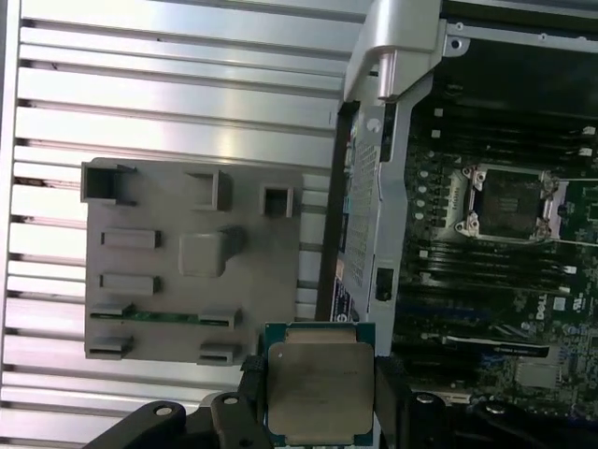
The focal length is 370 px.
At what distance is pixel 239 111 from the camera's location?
378 millimetres

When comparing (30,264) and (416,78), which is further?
(30,264)

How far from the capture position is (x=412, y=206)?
36.8 centimetres

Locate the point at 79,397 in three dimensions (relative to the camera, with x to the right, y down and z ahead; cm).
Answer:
(-23.5, 18.0, 39.2)

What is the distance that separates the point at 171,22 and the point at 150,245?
226 millimetres

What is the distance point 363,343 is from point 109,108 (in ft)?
1.183

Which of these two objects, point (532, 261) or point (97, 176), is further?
point (532, 261)

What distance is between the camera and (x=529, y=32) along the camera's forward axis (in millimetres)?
214

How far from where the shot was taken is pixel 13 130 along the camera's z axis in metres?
0.374

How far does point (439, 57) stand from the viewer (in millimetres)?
216

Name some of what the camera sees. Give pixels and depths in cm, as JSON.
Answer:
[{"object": "cpu", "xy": [320, 387], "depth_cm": 14.2}]

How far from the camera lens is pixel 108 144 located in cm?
37.7

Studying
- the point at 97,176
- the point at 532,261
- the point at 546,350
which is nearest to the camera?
the point at 546,350

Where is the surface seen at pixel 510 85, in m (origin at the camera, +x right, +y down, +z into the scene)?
(0.174, -0.118, 0.301)

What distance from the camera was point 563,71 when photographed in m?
0.255

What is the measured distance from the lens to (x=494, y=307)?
0.376 m

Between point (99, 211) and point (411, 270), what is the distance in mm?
322

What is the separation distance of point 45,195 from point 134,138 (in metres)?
0.110
